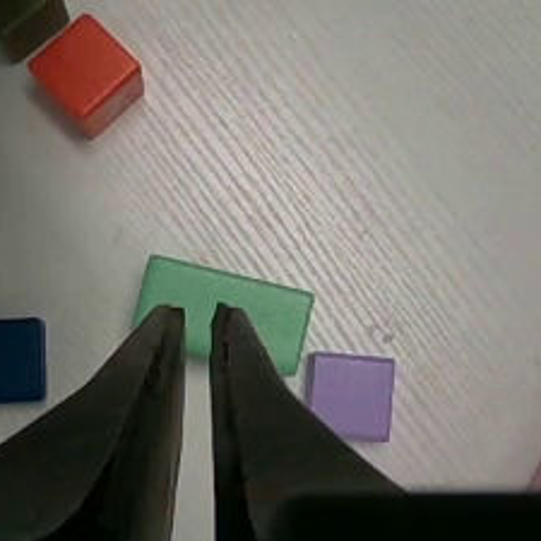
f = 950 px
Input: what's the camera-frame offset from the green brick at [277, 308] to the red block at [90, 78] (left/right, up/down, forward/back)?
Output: 6.6 centimeters to the left, 8.1 centimeters up and 1.1 centimeters forward
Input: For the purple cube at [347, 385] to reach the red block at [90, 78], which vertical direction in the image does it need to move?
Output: up
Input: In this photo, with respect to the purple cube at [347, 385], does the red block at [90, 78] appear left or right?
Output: left
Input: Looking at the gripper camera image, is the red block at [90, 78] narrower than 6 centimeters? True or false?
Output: true
